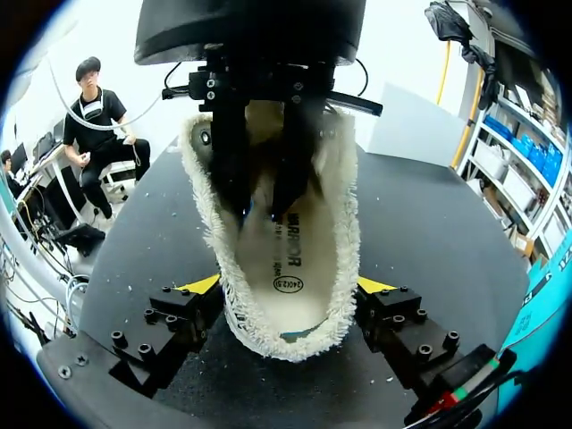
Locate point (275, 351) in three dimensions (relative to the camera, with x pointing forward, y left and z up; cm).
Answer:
(6.8, 0.5, -6.3)

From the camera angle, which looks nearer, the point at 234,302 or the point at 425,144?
the point at 234,302

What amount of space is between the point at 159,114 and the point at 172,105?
159 mm

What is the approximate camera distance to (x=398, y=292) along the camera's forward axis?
75 millimetres

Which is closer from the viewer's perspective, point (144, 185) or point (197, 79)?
point (197, 79)

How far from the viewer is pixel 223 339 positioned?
9.3 cm

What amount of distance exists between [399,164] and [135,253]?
0.41 metres

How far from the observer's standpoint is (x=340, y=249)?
0.09m

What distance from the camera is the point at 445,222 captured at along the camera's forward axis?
7.61 inches

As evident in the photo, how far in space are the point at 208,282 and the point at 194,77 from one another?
0.367 ft

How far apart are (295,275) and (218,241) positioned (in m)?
0.05

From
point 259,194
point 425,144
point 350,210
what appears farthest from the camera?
point 425,144

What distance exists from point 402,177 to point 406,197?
0.06 metres

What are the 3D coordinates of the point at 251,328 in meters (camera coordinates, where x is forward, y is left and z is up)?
(0.072, 0.016, -0.052)

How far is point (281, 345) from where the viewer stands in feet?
0.23

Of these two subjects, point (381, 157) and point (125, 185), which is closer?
point (381, 157)

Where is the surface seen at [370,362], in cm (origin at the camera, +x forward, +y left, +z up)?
(8.5, -5.4, -9.8)

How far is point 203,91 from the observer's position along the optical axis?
8.0cm

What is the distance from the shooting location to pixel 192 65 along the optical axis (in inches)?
38.50

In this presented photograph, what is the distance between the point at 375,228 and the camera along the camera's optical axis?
0.18 m

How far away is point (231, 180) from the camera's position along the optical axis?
12.4 centimetres

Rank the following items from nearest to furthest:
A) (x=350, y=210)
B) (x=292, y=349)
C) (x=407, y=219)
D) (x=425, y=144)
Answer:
(x=292, y=349)
(x=350, y=210)
(x=407, y=219)
(x=425, y=144)

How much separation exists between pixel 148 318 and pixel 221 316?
6.0 cm
